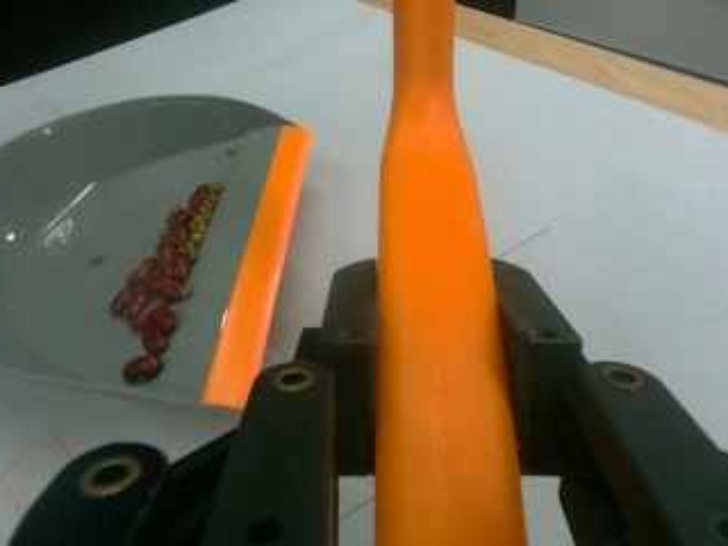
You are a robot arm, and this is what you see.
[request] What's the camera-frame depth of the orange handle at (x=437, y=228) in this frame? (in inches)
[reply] 4 inches.
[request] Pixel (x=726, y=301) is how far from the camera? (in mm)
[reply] 222 millimetres.
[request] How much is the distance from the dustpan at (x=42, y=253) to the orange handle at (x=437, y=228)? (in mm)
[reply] 235 millimetres.
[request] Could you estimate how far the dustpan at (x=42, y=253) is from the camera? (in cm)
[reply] 26 centimetres.
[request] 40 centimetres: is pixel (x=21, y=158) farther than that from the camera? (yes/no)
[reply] No.
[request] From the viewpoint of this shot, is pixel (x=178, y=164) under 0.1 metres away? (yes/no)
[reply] No.
